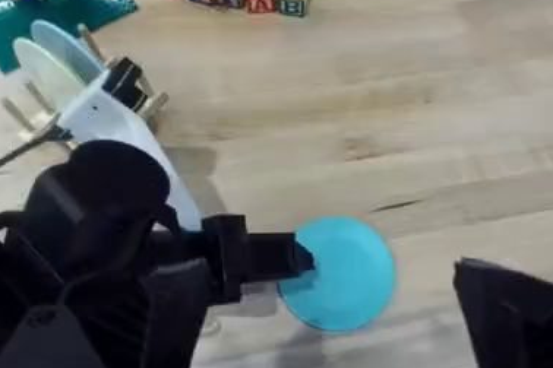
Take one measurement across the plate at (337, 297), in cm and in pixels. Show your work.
True size ≈ 11.4 cm
Opposite edges: (322, 329), (357, 220)
Size in pixels = √((357 - 322)² + (329 - 220)²) = 114 px
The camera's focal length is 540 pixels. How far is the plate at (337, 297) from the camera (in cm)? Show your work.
Distance from the camera = focal length × true size / size in pixels = 540 × 11.4 / 114 = 54.0 cm
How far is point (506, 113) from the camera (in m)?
0.600
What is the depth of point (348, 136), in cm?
57.7
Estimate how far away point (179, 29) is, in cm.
59.9
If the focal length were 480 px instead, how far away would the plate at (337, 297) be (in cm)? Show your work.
Distance from the camera = focal length × true size / size in pixels = 480 × 11.4 / 114 = 48.0 cm
